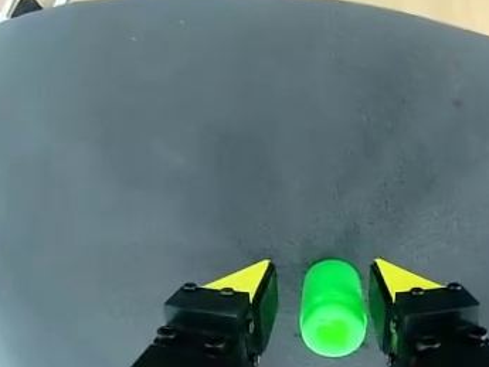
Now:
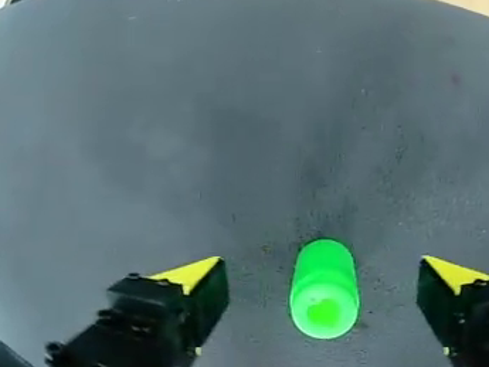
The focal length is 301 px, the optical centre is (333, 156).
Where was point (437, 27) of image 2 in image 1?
[438, 49]
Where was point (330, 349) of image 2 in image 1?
[336, 366]
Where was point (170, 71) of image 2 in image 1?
[174, 93]
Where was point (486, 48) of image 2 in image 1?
[487, 69]
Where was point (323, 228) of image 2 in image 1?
[328, 249]
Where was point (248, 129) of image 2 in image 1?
[252, 153]
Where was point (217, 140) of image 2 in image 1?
[222, 164]
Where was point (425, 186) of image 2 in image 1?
[427, 208]
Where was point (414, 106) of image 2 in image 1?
[416, 130]
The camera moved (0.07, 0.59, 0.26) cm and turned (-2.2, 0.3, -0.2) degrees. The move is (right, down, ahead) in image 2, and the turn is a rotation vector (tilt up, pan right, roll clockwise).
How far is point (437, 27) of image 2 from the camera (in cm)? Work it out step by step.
In image 1: (438, 49)
Lens distortion: too large to triangulate
Estimated depth ~ 14.7 cm
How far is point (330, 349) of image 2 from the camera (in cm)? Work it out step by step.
In image 1: (336, 366)
Lens distortion: too large to triangulate
Estimated depth ~ 13.5 cm
